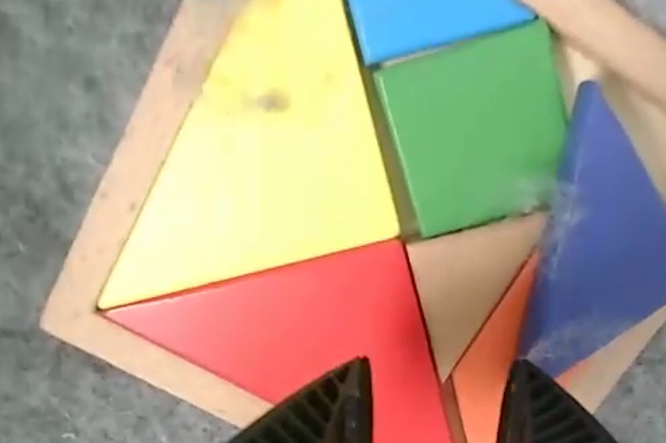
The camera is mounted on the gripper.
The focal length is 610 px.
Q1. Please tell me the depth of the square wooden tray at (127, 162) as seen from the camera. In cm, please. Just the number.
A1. 12.4

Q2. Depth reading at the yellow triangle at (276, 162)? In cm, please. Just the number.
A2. 12.4

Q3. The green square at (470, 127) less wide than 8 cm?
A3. Yes.

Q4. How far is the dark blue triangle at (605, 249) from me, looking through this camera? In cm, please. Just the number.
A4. 12.6

